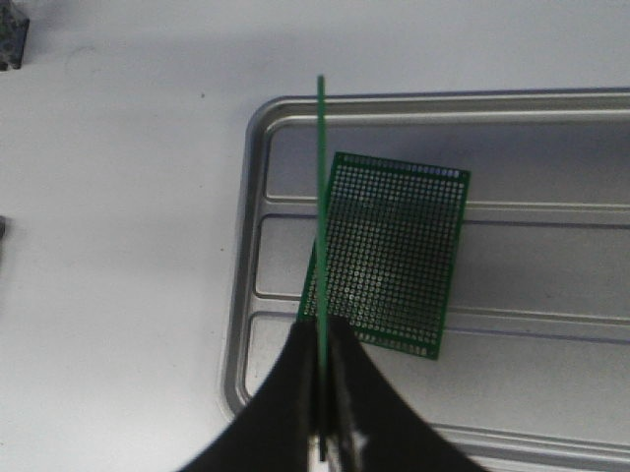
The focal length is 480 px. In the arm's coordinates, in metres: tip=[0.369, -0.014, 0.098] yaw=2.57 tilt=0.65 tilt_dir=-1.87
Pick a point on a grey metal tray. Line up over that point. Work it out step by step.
Grey metal tray: pixel (526, 387)
Spot straight below the gripper: (367, 355)
Gap right in the image ≈ 0.059 m
Gap up in the image ≈ -0.013 m
Image right, in the arm's axes = (cos(yaw), sin(yaw)) = (cos(2.57), sin(2.57)) = (-0.841, 0.541)
Image up, in the arm's axes = (-sin(yaw), cos(yaw)) = (-0.541, -0.841)
Move = gap right × image right + gap up × image up = 0.059 × (-0.841, 0.541) + (-0.013) × (-0.541, -0.841) = (-0.043, 0.043) m
Goal = tip + move = (0.369, -0.014) + (-0.043, 0.043) = (0.326, 0.029) m
Distance to move = √((-0.043)² + 0.043²) = 0.061 m
Lined up before the move (within 0.02 m)? 0.061 ≥ 0.02, so no
